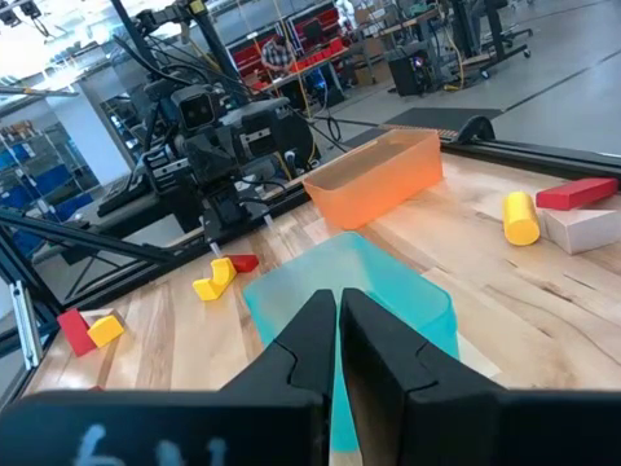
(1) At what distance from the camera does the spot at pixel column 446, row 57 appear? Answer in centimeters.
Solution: Roughly 518.0 centimeters from the viewpoint.
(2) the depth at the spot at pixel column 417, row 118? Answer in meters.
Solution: The depth is 4.364 meters.
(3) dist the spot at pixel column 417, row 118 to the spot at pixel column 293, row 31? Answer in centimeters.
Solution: My estimate is 173.7 centimeters.
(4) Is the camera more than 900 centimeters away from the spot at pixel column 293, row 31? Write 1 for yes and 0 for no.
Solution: 0
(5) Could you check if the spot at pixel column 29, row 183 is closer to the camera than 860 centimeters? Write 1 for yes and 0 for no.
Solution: 1
